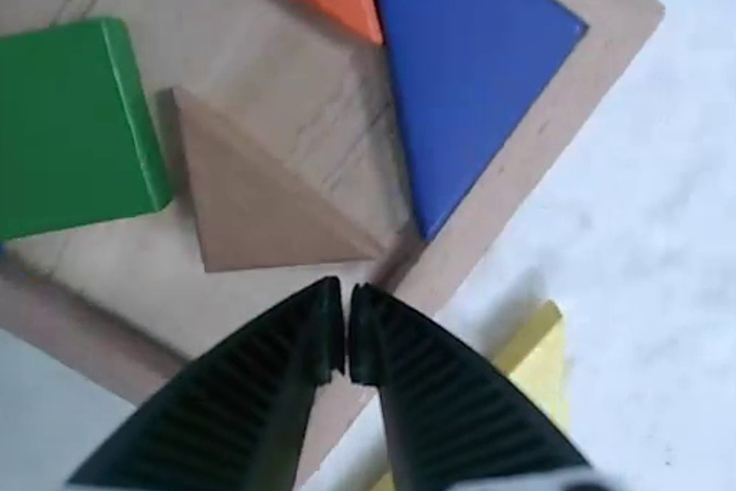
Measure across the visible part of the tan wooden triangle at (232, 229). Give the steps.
Real size ≈ 2.5 cm
Edge pixels: (204, 264), (286, 165)
Size in the image = √((286 - 204)² + (264 - 165)²) = 129 px
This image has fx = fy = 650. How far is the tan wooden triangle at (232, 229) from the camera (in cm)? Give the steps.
Depth = focal length · real size / size in the image = 650 · 2.5 / 129 = 12.6 cm
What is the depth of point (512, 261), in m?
0.133
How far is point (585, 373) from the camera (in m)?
0.139
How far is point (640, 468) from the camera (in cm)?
14.5
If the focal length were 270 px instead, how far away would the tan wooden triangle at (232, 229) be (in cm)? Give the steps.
Depth = focal length · real size / size in the image = 270 · 2.5 / 129 = 5.2 cm
